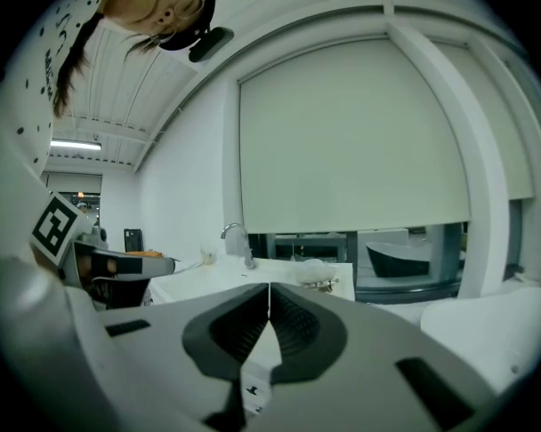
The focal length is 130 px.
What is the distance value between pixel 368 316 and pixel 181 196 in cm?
149.1

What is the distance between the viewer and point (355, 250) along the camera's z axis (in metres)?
0.699

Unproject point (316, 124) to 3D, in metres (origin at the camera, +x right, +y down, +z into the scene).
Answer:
(0.297, -0.594, 0.747)

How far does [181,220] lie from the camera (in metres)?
1.190

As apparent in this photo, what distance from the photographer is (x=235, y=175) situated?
3.343ft

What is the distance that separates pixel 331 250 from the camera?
4.109ft

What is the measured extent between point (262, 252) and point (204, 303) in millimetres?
1230

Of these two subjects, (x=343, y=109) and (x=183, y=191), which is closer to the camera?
(x=343, y=109)

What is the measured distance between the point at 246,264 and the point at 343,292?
48.9 centimetres

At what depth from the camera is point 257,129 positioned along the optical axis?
3.171 feet

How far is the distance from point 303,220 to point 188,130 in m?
1.535

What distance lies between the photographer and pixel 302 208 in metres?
0.819

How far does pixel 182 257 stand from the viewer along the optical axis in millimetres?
1210

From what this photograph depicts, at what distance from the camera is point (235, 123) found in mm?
1029

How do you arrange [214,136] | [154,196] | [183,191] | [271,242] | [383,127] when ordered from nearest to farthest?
[383,127], [214,136], [183,191], [271,242], [154,196]

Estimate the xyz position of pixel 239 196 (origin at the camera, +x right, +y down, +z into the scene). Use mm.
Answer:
(-245, -159, 1047)

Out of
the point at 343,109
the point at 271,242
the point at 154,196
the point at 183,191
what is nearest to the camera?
the point at 343,109

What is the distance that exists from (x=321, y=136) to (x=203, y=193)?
95.8 cm

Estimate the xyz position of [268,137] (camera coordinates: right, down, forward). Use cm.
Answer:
(-1.8, -59.2, 92.1)

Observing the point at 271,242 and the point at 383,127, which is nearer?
the point at 383,127

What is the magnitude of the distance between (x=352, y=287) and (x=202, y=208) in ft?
3.560

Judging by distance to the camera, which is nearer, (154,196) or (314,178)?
(314,178)

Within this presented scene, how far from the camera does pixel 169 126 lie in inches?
60.71
